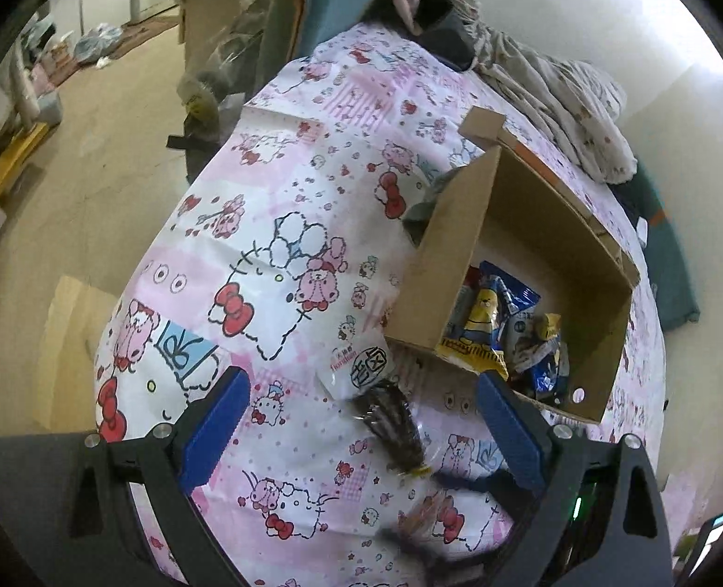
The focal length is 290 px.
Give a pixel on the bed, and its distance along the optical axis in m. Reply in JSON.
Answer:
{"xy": [285, 188], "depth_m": 0.269}

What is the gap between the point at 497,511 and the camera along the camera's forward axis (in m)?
0.237

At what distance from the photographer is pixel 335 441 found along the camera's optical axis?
0.694 ft

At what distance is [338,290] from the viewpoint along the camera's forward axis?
256mm

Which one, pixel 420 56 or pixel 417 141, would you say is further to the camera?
pixel 420 56

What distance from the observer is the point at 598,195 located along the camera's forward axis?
71.9 centimetres

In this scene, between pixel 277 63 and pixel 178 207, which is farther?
pixel 277 63

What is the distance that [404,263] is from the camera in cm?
29.2

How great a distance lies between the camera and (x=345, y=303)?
0.254 m

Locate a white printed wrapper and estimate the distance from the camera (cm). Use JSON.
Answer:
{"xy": [354, 365], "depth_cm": 23.8}

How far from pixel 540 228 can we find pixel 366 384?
0.245 m

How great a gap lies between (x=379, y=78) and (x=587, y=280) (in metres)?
0.433

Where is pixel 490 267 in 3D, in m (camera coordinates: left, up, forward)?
(-0.132, 0.027, 0.272)

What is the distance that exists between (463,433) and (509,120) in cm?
75.6

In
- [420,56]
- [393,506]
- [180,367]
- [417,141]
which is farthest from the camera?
[420,56]

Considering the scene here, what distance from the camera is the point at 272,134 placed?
29.5cm

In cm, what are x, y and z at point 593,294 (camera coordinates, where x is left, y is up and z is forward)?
(-33.1, -0.3, 31.0)

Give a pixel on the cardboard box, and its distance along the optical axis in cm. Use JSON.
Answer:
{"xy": [453, 267], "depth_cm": 19.0}

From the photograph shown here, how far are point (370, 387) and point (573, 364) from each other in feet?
0.957

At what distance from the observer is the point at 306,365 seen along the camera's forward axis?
22.0cm
